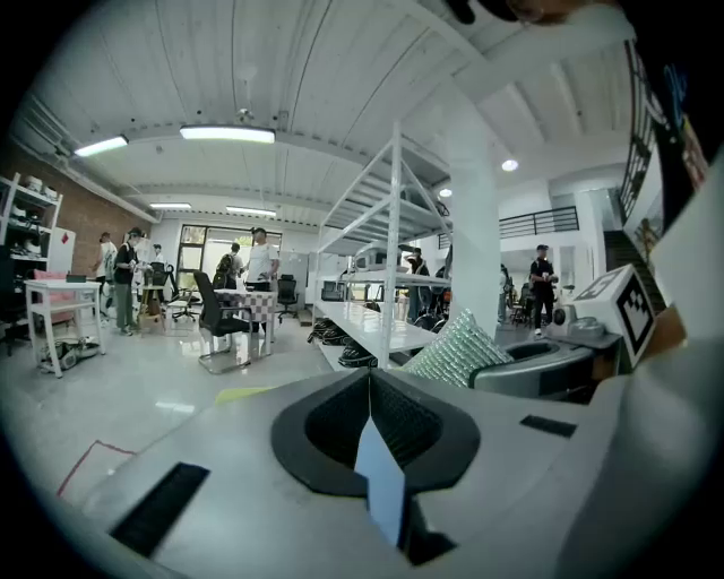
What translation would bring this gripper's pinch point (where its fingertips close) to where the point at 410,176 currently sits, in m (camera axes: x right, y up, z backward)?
(0.265, 0.730, -0.813)

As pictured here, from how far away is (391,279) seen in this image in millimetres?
839

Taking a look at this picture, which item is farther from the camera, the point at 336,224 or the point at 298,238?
the point at 298,238

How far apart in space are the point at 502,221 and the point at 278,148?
7.47m

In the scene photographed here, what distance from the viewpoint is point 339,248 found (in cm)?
228.1

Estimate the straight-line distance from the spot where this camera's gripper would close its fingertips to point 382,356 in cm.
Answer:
80.0

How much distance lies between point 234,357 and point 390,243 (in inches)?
86.46

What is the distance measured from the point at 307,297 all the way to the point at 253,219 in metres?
3.06

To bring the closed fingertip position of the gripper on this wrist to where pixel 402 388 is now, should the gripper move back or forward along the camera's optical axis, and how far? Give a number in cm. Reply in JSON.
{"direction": "back", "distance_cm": 2.4}

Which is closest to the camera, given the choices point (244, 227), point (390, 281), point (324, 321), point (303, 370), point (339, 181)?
point (390, 281)

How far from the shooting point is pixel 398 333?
1.27 meters

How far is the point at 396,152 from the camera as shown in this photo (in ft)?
2.78

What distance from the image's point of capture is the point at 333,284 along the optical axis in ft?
19.64

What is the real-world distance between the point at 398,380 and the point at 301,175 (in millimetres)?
3801

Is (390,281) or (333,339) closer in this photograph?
(390,281)

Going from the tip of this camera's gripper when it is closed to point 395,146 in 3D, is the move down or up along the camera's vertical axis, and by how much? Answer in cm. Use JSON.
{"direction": "up", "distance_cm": 91.3}

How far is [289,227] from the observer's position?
514.5 centimetres

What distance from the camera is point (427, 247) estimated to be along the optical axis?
775.7 cm

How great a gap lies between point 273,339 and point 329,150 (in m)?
2.96

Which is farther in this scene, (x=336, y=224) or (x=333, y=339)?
(x=336, y=224)

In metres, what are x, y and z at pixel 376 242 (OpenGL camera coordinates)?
(0.078, 0.329, -1.234)

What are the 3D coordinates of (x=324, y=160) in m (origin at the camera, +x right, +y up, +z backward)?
(-0.700, 2.151, -2.447)

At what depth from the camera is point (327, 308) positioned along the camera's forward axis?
2.19 meters

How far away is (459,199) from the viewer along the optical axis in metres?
0.97

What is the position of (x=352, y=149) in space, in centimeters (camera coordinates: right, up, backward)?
(-20.0, 208.6, -217.1)

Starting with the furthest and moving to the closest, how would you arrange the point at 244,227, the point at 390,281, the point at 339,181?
the point at 244,227
the point at 339,181
the point at 390,281

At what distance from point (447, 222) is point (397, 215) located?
51.7 centimetres
